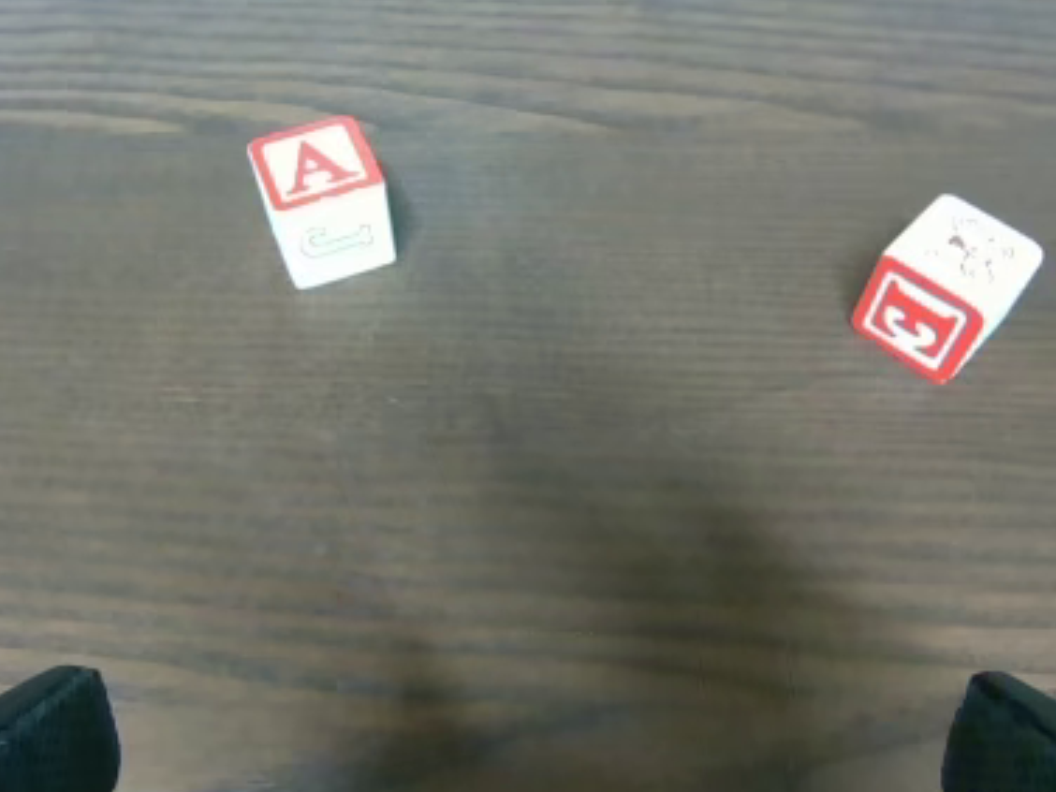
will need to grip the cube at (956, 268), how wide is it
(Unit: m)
Somewhere near 0.031 metres.
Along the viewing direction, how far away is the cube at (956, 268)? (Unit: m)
About 0.221 metres.
